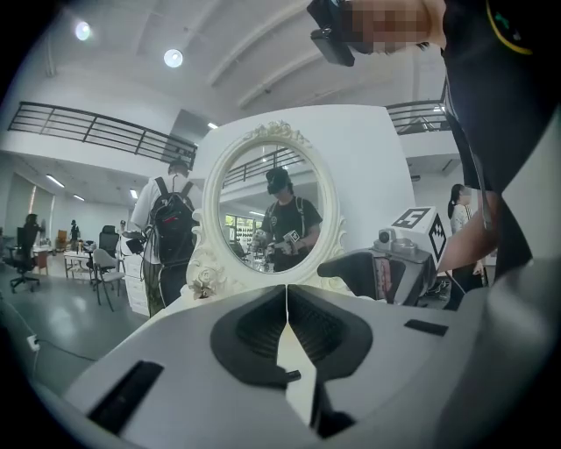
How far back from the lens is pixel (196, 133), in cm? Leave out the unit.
326.9
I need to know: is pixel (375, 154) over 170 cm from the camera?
nope
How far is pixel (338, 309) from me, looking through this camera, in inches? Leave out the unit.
2.4
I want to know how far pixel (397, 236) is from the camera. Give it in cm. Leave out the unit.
16.8
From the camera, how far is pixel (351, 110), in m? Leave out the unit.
0.842
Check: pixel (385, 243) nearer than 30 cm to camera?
yep
